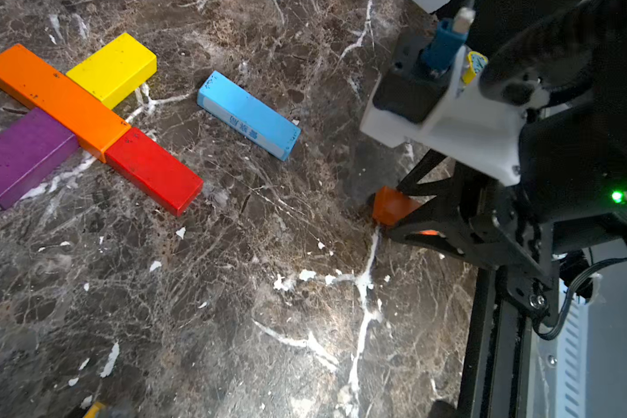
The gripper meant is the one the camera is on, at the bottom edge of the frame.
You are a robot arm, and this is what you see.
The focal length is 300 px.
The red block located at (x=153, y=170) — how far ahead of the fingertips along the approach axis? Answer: 5.7 in
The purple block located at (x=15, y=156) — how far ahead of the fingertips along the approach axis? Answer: 4.8 in
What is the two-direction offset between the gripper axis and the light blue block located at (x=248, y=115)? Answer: left by 0.8 in, then up by 2.6 in
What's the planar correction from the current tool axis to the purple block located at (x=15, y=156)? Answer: left by 6.1 in, then up by 2.0 in
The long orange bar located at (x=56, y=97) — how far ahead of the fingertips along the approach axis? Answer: 6.2 in
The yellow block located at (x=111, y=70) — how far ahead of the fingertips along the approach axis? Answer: 7.4 in
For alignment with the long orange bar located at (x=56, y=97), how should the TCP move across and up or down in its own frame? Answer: left by 5.7 in, then up by 3.1 in
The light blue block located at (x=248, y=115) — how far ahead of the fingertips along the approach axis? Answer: 8.1 in
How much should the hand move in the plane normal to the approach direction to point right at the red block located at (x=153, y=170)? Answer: left by 3.2 in, then up by 1.5 in
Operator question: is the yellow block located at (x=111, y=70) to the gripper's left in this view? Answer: yes
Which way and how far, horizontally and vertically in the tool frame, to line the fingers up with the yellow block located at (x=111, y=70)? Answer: left by 4.6 in, then up by 3.8 in
